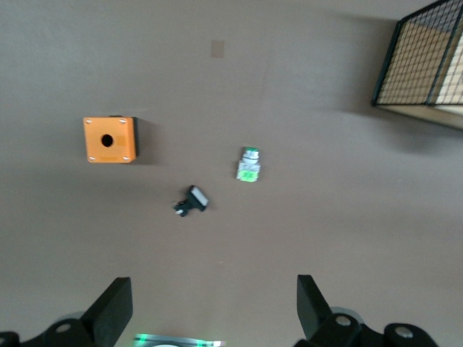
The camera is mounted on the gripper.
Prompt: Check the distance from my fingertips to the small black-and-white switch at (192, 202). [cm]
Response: The straight-line distance between the gripper tips and the small black-and-white switch at (192, 202) is 38.2 cm.

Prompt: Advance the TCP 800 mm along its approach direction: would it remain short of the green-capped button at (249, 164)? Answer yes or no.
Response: No

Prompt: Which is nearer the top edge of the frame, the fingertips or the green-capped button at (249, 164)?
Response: The green-capped button at (249, 164) is closer to the top edge than the fingertips.

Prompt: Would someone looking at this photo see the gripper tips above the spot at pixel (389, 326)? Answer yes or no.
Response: Yes.

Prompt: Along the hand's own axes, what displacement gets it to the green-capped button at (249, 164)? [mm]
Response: In the tool frame, the offset from the fingertips to the green-capped button at (249, 164) is 39 mm to the right, 53 mm up and 377 mm forward.

